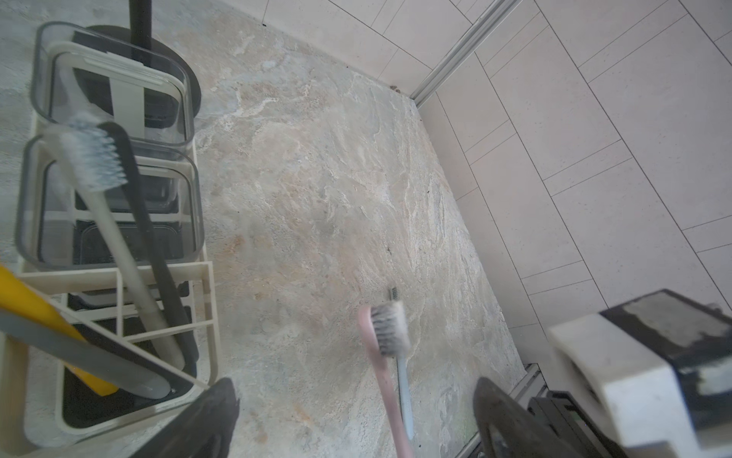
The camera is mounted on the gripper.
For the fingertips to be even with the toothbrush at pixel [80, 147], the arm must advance 0.9 inches.
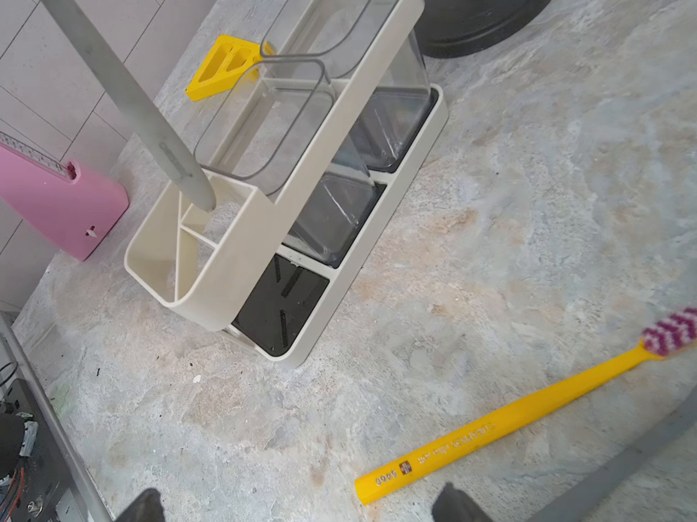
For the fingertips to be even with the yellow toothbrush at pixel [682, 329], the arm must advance 2.9 inches.
